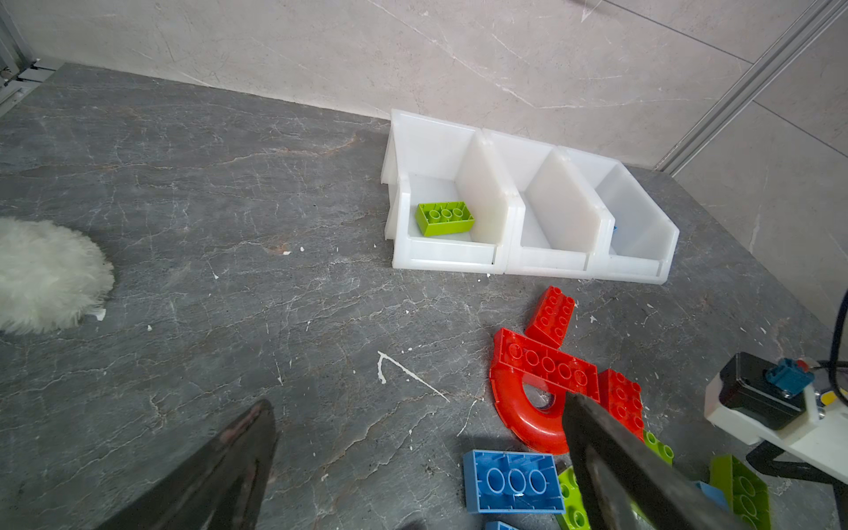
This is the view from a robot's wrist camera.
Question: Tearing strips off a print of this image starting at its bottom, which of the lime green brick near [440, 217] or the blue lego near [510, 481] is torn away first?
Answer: The blue lego

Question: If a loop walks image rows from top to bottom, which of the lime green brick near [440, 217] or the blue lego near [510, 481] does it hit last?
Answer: The blue lego

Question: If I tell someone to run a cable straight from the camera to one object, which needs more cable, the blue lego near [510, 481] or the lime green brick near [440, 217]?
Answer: The lime green brick

